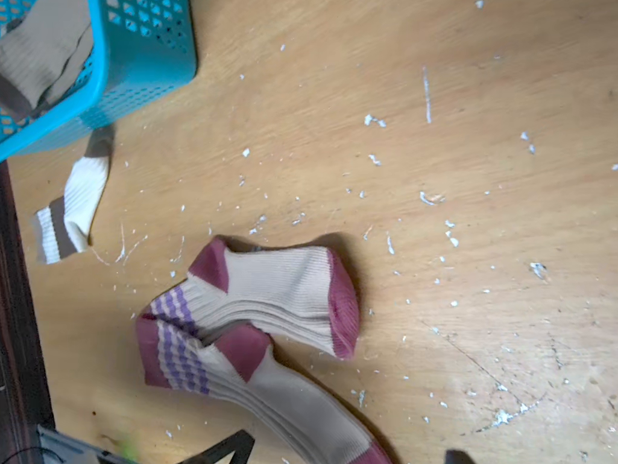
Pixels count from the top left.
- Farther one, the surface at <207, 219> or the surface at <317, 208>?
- Probably the surface at <207, 219>.
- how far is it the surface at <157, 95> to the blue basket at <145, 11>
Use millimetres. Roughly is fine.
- It comes to 78 millimeters.
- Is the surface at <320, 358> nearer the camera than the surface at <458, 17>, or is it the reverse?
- Should be the surface at <458, 17>.
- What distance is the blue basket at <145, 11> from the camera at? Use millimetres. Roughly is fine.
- The camera is 308 millimeters from the blue basket at <145, 11>.
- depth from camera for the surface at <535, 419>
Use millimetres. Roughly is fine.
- About 226 millimeters.
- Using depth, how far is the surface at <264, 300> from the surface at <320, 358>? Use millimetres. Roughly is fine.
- That's roughly 64 millimeters.
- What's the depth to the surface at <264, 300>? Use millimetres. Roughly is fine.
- The surface at <264, 300> sits about 337 millimeters away.
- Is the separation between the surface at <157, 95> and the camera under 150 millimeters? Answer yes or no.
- no
